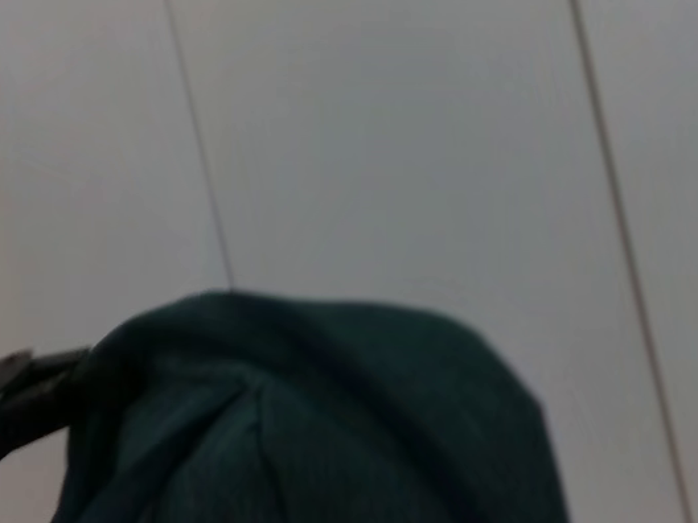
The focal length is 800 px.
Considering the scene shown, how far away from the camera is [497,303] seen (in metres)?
0.503

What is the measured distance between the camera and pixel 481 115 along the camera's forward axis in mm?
492

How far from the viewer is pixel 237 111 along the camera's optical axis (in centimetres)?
63.8

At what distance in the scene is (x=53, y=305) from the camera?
85.9cm

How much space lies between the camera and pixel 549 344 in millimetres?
483

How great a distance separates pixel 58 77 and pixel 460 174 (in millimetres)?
474

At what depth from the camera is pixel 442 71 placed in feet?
1.664

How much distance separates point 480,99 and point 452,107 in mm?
21

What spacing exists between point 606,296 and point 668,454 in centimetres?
9.4

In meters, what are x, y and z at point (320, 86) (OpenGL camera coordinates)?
(-0.020, 0.127, -0.578)

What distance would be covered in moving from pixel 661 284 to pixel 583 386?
0.080m

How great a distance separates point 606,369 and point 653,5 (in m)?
0.201

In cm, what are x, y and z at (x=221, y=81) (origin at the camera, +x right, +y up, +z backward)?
(-10.2, 14.5, -64.6)

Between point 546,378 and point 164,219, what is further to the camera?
point 164,219

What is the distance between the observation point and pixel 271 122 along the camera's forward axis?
615mm

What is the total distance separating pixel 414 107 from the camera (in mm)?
525

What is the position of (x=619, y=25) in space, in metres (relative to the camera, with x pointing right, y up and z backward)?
(0.145, 0.127, -0.429)

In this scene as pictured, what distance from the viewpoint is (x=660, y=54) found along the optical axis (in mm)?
417

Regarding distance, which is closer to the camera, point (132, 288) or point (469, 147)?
point (469, 147)

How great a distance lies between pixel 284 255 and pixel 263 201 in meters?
0.047

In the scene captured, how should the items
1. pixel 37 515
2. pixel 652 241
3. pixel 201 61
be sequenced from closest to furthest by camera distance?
pixel 652 241 < pixel 201 61 < pixel 37 515

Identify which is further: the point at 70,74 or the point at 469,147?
the point at 70,74

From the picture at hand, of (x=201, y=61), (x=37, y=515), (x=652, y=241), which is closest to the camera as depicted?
(x=652, y=241)
